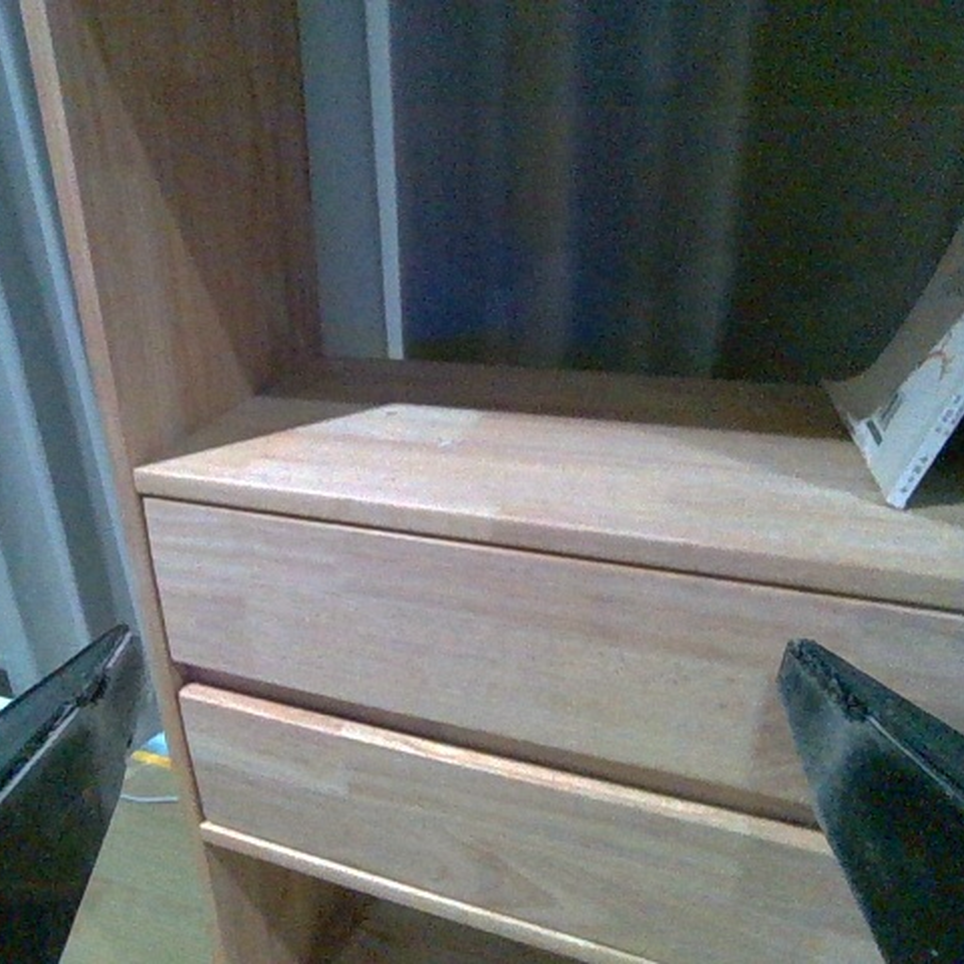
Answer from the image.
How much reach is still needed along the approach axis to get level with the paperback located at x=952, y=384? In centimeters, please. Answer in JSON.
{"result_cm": 29.1}
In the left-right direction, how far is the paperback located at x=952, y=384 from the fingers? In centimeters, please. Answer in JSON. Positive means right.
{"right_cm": 27.2}
